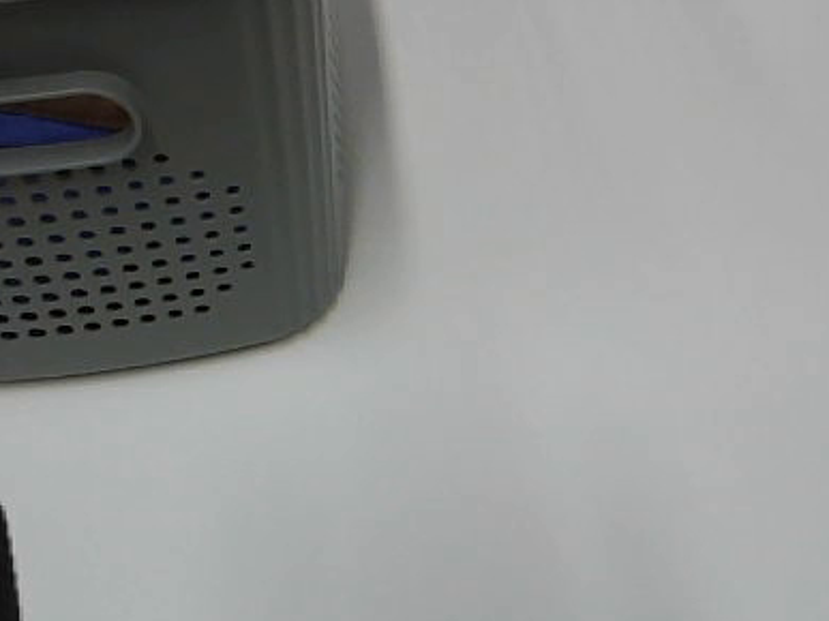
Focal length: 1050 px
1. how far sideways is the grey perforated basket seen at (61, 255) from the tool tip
5.1 inches to the left
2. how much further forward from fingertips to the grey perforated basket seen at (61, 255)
9.9 inches
